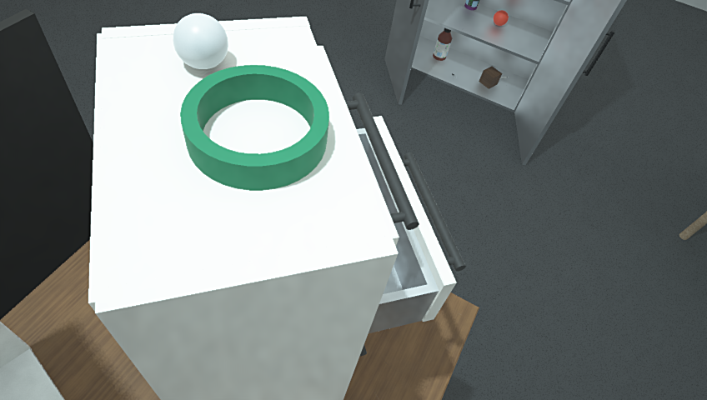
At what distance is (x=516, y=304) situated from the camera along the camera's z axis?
4.683 feet

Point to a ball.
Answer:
[200, 41]

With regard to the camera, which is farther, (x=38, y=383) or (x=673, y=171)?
(x=673, y=171)

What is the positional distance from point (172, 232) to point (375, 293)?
5.48 inches

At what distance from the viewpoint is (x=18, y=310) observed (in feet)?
2.107

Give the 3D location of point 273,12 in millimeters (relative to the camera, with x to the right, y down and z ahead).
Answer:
(-367, -854, 2182)

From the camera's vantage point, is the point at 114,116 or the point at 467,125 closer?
the point at 114,116

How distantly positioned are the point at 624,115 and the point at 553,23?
51.9 cm

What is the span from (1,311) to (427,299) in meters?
1.028

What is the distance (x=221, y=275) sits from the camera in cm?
26.8

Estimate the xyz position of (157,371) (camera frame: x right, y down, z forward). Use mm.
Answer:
(-136, 119, 331)

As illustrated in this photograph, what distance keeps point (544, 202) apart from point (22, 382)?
5.091ft

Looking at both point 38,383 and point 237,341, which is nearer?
point 237,341

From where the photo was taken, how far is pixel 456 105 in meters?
1.944

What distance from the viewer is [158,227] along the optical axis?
11.10 inches

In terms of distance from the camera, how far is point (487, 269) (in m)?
1.489

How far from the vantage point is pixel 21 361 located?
1.961 feet

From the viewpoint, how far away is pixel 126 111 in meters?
0.335
